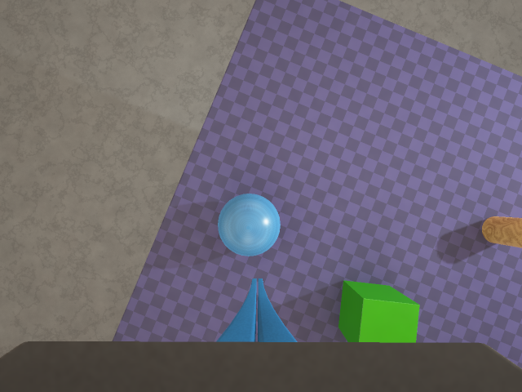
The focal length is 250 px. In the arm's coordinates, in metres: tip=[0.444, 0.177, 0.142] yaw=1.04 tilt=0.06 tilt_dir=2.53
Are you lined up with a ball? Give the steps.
Ball: pixel (249, 224)
Going straight down, the gripper lands at: (257, 252)
Gap right in the image ≈ -0.008 m
Gap up in the image ≈ 0.029 m
Image right, in the arm's axes = (cos(yaw), sin(yaw)) = (cos(1.04), sin(1.04)) = (0.506, 0.862)
Image up, in the arm's axes = (-sin(yaw), cos(yaw)) = (-0.862, 0.506)
Move = gap right × image right + gap up × image up = -0.008 × (0.506, 0.862) + 0.029 × (-0.862, 0.506) = (-0.029, 0.008) m
New position = tip + move = (0.444, 0.177) + (-0.029, 0.008) = (0.415, 0.185) m
Distance to move = √((-0.029)² + 0.008²) = 0.030 m
Lined up (within 0.02 m)? 0.030 ≥ 0.02, so no
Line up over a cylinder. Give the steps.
Cylinder: pixel (503, 230)
Going straight down, the gripper lands at: (257, 252)
Gap right in the image ≈ 0.277 m
Gap up in the image ≈ 0.021 m
Image right, in the arm's axes = (cos(yaw), sin(yaw)) = (cos(1.04), sin(1.04)) = (0.506, 0.862)
Image up, in the arm's axes = (-sin(yaw), cos(yaw)) = (-0.862, 0.506)
Move = gap right × image right + gap up × image up = 0.277 × (0.506, 0.862) + 0.021 × (-0.862, 0.506) = (0.122, 0.249) m
New position = tip + move = (0.444, 0.177) + (0.122, 0.249) = (0.566, 0.426) m
Distance to move = √(0.122² + 0.249²) = 0.277 m
Lined up to begin with (within 0.02 m)? 0.277 ≥ 0.02, so no
